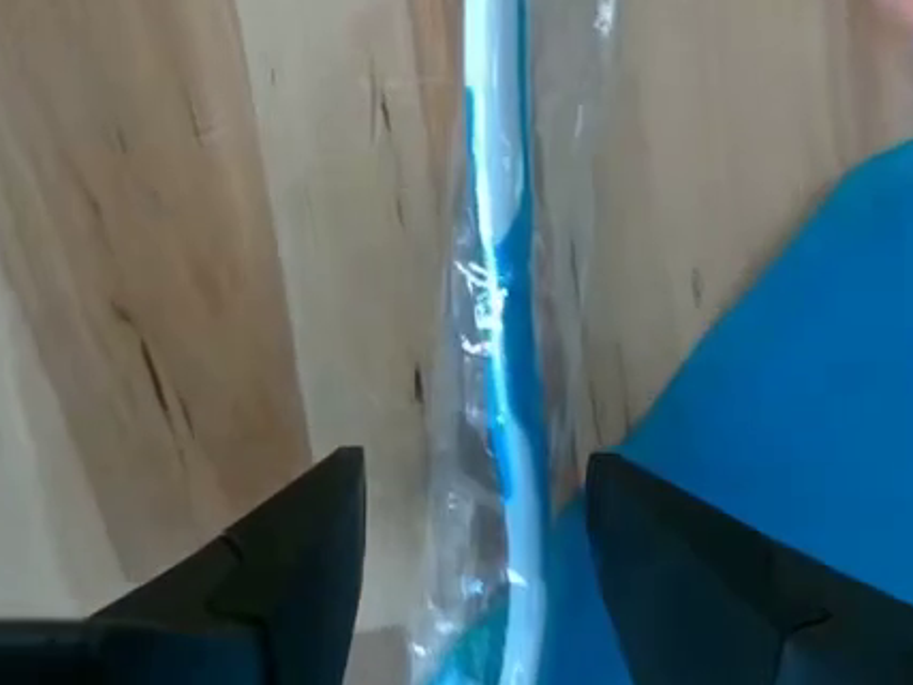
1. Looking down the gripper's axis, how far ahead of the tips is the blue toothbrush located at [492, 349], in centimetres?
1.0 centimetres
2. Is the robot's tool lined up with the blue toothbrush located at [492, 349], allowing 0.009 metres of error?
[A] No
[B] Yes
[A]
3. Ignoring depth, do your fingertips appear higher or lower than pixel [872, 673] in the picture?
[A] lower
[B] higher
[B]
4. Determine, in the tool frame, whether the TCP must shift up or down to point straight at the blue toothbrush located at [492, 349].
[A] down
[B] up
[B]
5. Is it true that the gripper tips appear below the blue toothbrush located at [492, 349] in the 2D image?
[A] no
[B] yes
[B]
